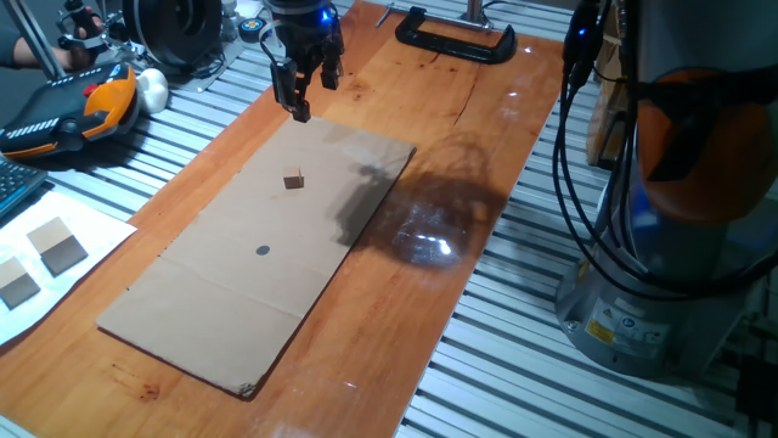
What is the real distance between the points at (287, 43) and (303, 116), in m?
0.11
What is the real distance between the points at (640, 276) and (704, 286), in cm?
7.3
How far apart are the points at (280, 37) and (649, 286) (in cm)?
56.0
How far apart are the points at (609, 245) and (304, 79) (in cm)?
45.6
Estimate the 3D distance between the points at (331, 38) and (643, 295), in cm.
55.1
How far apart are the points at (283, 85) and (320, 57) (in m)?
0.08
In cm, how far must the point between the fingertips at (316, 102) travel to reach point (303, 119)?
4.9
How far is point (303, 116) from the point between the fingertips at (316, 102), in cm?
5.0
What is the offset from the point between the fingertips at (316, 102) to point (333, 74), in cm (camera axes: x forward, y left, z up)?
0.4, -2.5, 4.3
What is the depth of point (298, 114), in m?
0.80
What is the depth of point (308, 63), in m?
0.77
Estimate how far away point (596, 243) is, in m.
0.71
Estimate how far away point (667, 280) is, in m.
0.65
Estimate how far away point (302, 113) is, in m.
0.81
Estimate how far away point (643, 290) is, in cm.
66.9
